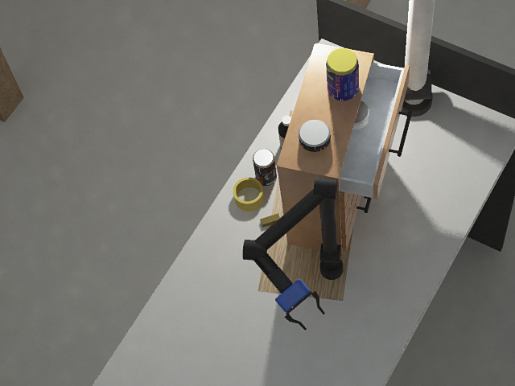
lens-to-surface at (x=267, y=156) distance: 347 cm
more distant: the surface at (x=312, y=178) or the surface at (x=352, y=31): the surface at (x=352, y=31)
nearer item, the jar at (x=342, y=74) vs the surface at (x=1, y=278): the jar at (x=342, y=74)
the surface at (x=408, y=45) to the can at (x=314, y=135) straight line: 49 cm
farther object (the can at (x=314, y=135) | the surface at (x=50, y=67)): the surface at (x=50, y=67)
the surface at (x=365, y=107) depth from viewpoint: 318 cm
